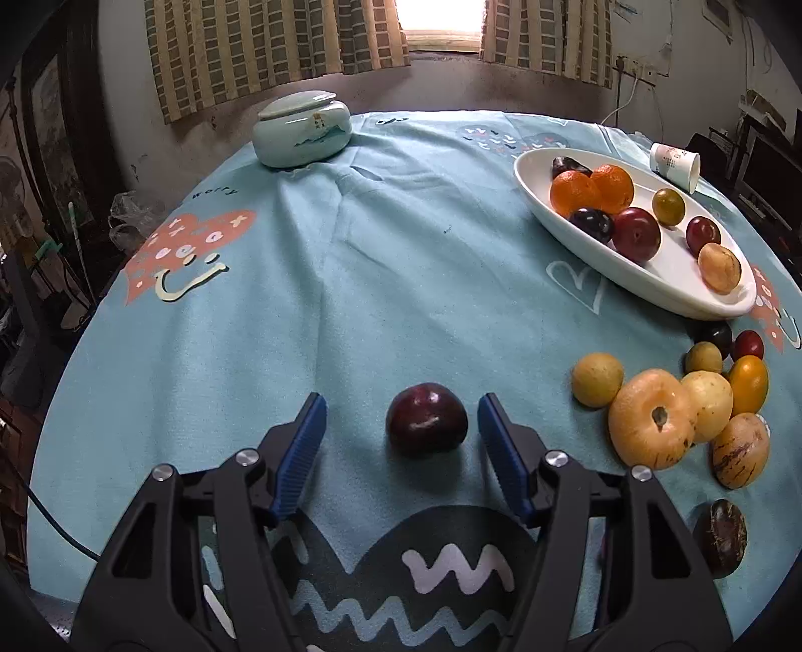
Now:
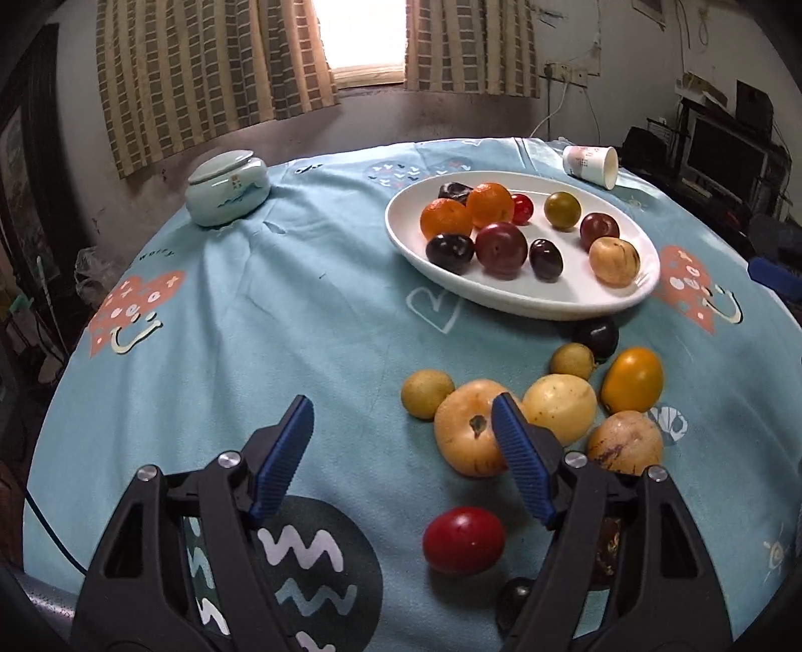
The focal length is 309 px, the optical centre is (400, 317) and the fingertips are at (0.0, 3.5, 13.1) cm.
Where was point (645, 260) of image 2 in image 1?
[743, 271]
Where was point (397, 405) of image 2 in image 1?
[561, 390]
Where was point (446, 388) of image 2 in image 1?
[621, 375]
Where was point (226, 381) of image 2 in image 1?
[340, 349]
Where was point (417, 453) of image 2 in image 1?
[586, 445]
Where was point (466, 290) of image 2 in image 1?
[620, 270]
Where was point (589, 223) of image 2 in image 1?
[696, 226]
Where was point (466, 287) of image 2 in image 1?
[623, 267]
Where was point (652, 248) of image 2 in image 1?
[745, 261]
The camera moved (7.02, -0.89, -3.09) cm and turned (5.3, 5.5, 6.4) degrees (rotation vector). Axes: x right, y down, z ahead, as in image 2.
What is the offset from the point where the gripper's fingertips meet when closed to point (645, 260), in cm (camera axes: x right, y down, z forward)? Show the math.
Same point in image 1: (743, 271)
Lens distortion: too large to triangulate
Depth by eye ≈ 20.7 cm
Right of the camera ≈ 21.8 cm
Down from the camera ≈ -5.1 cm
From the fingertips = (right, down, depth) − fingertips = (21.8, -5.1, 20.7) − (0.0, 3.5, 13.1) = (21.8, -8.6, 7.6) cm
Between the fingers? no
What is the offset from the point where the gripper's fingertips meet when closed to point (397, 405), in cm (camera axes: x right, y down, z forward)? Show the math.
Same point in image 1: (561, 390)
Lens distortion: too large to triangulate
Depth by eye ≈ 16.4 cm
Right of the camera = (x − centre x) × depth / focal length = (397 − 400) × 16.4 / 309 = -0.2 cm
Down from the camera = (y − centre y) × depth / focal length = (405 − 317) × 16.4 / 309 = 4.7 cm
From the fingertips = (right, down, depth) − fingertips = (-0.2, 4.7, 16.4) − (0.0, 3.5, 13.1) = (-0.2, 1.2, 3.3) cm
Between the fingers? no
